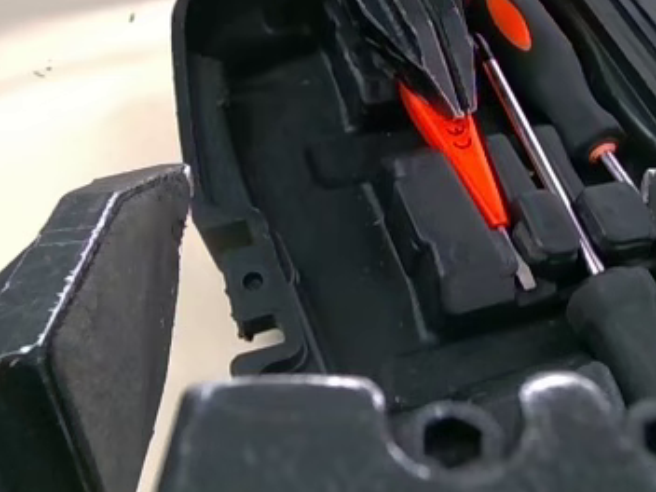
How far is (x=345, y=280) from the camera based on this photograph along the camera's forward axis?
0.205 m

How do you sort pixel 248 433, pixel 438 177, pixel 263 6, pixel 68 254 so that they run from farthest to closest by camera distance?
pixel 263 6, pixel 438 177, pixel 68 254, pixel 248 433

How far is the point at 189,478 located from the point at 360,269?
0.529 ft

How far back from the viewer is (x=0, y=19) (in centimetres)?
26.5

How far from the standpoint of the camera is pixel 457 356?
19.2cm

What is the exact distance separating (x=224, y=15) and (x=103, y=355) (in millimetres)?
190

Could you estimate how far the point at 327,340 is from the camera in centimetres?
19.6

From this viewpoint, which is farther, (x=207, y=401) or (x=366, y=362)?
(x=366, y=362)

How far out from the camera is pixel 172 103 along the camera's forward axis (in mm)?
245

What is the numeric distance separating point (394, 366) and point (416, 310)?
0.054 ft

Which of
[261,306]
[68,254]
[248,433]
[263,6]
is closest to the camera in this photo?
[248,433]

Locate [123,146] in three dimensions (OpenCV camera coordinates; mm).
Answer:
(-63, -32, 234)

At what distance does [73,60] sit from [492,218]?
154 millimetres

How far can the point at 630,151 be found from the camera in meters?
0.218

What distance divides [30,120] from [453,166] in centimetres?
13.5

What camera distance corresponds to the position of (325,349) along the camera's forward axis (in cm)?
19.4

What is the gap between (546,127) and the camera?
0.722 feet

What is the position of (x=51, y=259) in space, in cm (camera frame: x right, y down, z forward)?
(-2.5, 0.1, 6.9)

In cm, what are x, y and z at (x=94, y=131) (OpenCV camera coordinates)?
(-7.4, -3.7, 23.8)

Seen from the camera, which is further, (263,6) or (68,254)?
(263,6)

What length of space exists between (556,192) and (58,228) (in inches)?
6.30

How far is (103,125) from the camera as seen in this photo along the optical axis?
23.9 cm

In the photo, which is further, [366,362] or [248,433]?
[366,362]
